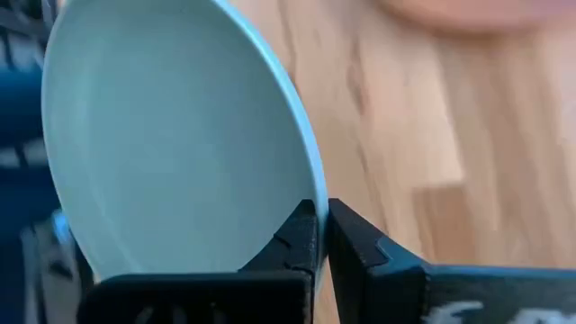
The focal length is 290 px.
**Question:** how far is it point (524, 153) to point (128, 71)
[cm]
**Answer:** Around 21.7 centimeters.

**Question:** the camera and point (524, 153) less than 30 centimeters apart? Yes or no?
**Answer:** Yes.

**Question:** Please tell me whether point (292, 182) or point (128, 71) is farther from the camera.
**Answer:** Point (128, 71).

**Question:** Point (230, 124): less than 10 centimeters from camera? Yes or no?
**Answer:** No.

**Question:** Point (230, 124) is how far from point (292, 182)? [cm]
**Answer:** Around 3.8 centimeters.

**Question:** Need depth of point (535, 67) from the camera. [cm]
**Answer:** Around 16.0 centimeters.

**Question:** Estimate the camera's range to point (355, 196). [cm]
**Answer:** Around 18.9 centimeters.

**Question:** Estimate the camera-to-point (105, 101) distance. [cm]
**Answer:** Around 15.9 centimeters.

